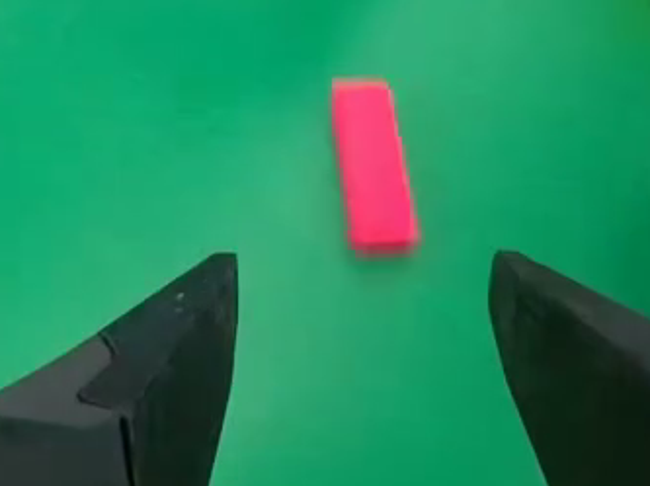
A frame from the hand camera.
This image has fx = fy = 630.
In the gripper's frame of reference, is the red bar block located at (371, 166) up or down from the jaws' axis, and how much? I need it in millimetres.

down 28 millimetres

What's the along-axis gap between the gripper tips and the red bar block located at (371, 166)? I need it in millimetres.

152 millimetres

